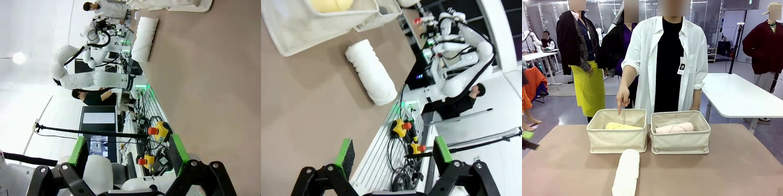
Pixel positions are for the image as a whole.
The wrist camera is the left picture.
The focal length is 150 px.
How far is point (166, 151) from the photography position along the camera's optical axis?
67.1 centimetres

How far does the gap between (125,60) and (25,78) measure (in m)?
4.234

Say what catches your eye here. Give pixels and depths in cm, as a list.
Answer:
- white towel [145, 34]: 59.8 cm
- table [212, 94]: 26.2 cm

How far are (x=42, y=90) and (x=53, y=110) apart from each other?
1.020m

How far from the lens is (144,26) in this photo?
0.580m

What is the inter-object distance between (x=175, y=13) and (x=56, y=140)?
3.314 metres

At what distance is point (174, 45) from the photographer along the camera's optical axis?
433 mm

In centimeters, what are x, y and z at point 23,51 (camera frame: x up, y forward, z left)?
(167.7, 391.3, 366.1)

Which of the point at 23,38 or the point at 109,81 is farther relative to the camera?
the point at 23,38

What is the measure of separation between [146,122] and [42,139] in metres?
2.863

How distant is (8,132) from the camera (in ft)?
8.382

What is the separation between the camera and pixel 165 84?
0.478 m

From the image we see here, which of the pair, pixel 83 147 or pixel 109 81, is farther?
pixel 109 81

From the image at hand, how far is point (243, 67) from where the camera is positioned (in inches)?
7.35

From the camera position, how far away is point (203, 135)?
0.898 feet

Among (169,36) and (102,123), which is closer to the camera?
(169,36)

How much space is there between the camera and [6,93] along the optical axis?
136.21 inches

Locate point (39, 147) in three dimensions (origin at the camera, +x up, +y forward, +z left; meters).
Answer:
(-1.003, 2.652, 1.975)
